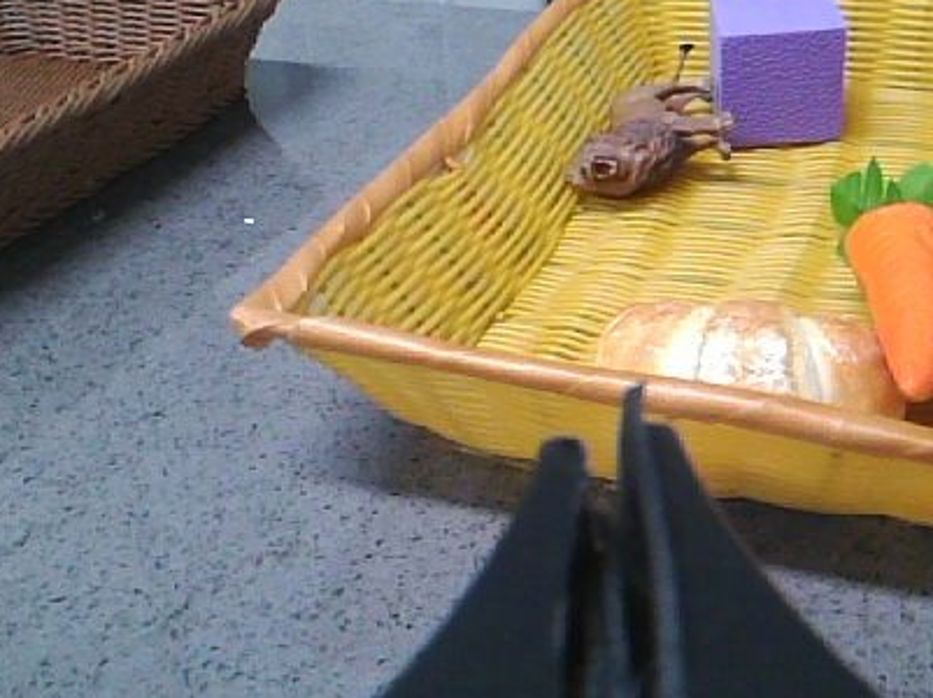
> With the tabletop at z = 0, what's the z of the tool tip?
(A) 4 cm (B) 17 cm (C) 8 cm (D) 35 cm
B
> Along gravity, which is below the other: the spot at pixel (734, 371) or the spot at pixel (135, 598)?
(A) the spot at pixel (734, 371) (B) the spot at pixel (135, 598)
B
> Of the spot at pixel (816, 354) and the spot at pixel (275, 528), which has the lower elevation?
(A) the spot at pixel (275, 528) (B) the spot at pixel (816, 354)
A
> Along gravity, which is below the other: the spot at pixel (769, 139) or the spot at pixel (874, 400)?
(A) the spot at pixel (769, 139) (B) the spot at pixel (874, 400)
A
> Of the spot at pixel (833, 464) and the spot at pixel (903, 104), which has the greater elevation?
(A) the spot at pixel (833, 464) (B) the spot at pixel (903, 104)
A
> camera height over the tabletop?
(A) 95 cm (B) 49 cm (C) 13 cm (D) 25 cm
D
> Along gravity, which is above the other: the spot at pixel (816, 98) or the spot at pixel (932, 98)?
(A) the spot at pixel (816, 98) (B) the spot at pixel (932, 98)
A
